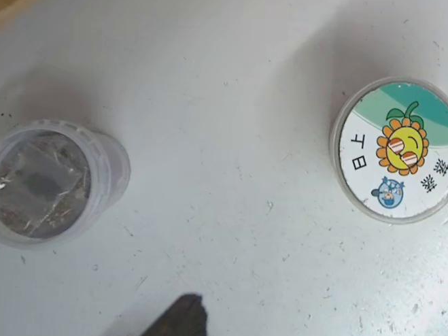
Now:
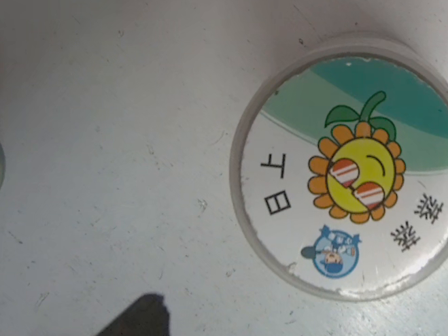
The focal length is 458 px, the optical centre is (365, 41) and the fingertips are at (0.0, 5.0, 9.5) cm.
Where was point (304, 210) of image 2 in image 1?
[374, 167]
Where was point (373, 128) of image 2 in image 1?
[411, 121]
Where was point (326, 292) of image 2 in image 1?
[384, 218]
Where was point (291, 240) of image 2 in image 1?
[366, 185]
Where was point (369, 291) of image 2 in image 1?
[408, 217]
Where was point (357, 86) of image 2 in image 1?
[403, 98]
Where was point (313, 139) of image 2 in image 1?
[379, 127]
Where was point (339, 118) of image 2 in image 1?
[393, 115]
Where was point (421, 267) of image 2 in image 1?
[437, 203]
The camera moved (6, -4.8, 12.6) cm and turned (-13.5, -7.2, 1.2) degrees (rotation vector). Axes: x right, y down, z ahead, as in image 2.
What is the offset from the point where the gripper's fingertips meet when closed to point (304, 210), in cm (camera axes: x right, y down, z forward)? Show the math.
Match in image 1: (374, 167)
Lens distortion: small
Corrected for the turn = (374, 167) rotated by (13.5, 7.2, -1.2) degrees = (432, 56)
Parallax in y = 56 - 210 = -154 px
Pixels from centre = 56 - 41 = 15 px
Depth = (focal length * move down - pixels from centre * move ahead) / parallax = (458 * (-4.8) - 15 * 12.6) / (-154) = (-2198.4 - 189) / (-154) = -2387.4 / (-154) = 15.5 cm
Right of the camera ~ -2.1 cm
Down from the camera ~ 5.3 cm
From the fingertips = (right, down, depth) - fingertips = (-2.1, 5.3, 15.5) - (0.0, 5.0, 9.5) = (-2.1, 0.3, 6.0) cm
Between the fingers? no
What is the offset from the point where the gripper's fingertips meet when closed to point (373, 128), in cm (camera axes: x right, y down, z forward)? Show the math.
Match in image 1: (411, 121)
Lens distortion: small
Corrected for the turn = (411, 121) rotated by (13.5, 7.2, -1.2) degrees = (470, 11)
Parallax in y = 11 - 128 = -117 px
Pixels from centre = 11 - 41 = -30 px
Depth = (focal length * move down - pixels from centre * move ahead) / parallax = (458 * (-4.8) - (-30) * 12.6) / (-117) = (-2198.4 - (-378)) / (-117) = -1820.4 / (-117) = 15.6 cm
Right of the camera ~ 0.3 cm
Down from the camera ~ 2.8 cm
From the fingertips = (right, down, depth) - fingertips = (0.3, 2.8, 15.6) - (0.0, 5.0, 9.5) = (0.3, -2.2, 6.1) cm
Between the fingers? no
